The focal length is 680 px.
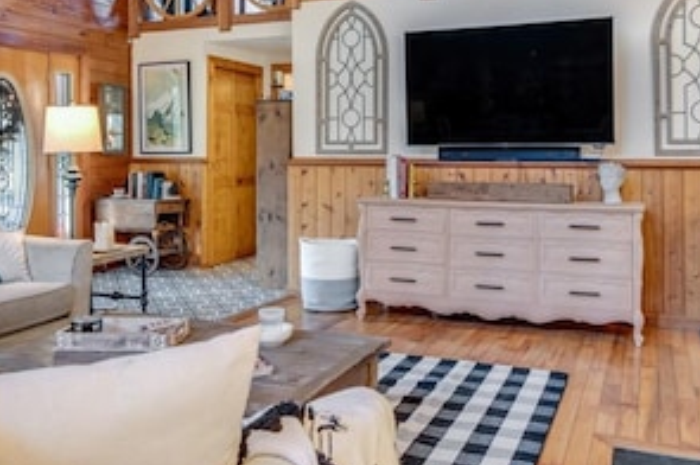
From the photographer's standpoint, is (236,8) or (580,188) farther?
(236,8)

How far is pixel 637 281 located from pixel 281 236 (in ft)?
9.67

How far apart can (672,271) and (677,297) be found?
0.53 feet

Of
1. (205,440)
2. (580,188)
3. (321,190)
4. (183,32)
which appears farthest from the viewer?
(183,32)

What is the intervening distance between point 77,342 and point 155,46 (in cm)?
471

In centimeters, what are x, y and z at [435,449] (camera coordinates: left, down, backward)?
(-32, 79, -258)

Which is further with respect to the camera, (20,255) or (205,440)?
(20,255)

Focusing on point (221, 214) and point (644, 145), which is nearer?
point (644, 145)

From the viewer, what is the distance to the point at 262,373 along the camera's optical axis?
205 centimetres

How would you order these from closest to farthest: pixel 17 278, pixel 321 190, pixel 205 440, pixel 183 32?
pixel 205 440
pixel 17 278
pixel 321 190
pixel 183 32

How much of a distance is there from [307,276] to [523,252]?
149 cm

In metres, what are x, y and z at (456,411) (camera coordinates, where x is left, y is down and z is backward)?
(-0.46, 0.75, -2.93)

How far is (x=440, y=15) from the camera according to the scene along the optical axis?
15.0 ft

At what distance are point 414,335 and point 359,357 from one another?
1888mm

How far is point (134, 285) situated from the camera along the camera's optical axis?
5.78m

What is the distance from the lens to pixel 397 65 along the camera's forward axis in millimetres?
4727

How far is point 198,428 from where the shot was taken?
0.94 metres

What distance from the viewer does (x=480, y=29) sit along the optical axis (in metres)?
4.31

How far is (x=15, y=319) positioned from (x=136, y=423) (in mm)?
2743

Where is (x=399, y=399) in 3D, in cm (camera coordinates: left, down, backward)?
(-23, 73, -308)

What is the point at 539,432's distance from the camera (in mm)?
2696

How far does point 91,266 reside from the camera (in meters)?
3.78

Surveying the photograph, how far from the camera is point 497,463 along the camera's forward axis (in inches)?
96.4
